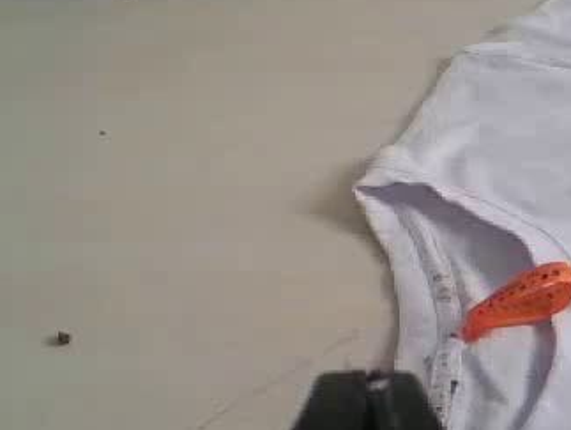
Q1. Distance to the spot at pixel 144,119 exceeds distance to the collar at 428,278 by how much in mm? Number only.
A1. 152

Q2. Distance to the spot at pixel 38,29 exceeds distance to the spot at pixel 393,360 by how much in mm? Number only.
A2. 315

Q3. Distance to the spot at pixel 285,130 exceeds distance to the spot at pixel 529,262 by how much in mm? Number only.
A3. 125

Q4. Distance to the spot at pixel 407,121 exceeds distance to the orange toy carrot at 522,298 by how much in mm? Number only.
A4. 155

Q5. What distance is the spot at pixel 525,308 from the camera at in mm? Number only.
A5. 339

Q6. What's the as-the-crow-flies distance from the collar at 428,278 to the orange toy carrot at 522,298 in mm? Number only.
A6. 53

